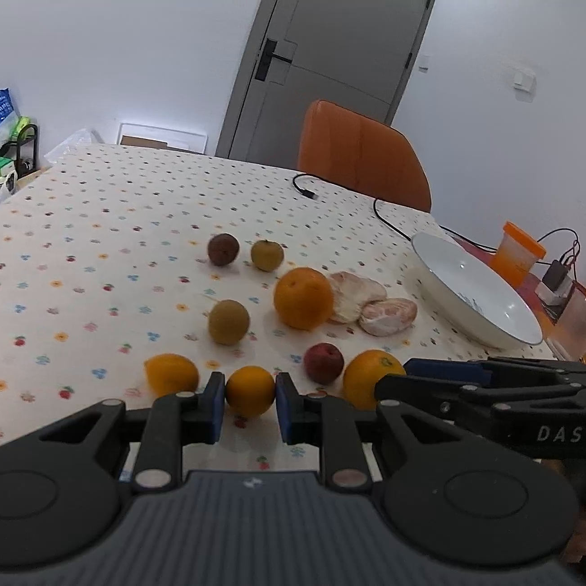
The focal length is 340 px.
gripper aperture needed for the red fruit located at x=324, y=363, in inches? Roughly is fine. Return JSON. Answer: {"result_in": 1}
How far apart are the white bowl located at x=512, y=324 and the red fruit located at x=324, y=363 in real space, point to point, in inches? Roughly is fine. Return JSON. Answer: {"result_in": 13}
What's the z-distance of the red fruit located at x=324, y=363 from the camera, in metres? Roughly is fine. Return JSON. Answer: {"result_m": 0.19}
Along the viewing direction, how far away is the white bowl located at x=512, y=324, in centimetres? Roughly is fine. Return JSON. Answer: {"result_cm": 34}
